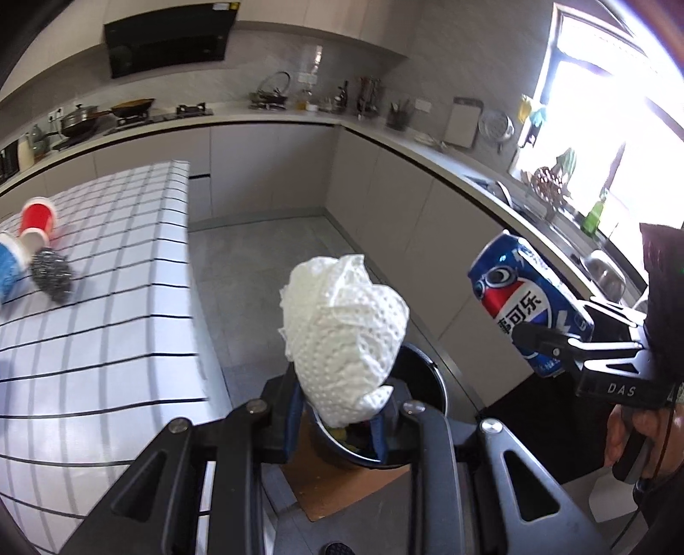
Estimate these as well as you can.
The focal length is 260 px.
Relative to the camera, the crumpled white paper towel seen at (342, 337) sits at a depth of 8.1 centimeters.
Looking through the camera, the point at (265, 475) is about 73.9 centimeters away.
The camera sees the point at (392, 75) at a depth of 151.9 centimeters.
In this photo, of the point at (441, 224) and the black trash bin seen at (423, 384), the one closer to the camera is the black trash bin seen at (423, 384).
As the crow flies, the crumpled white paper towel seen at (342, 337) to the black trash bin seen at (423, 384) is 41.2 centimeters.
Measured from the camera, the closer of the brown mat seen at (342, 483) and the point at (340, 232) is the brown mat seen at (342, 483).
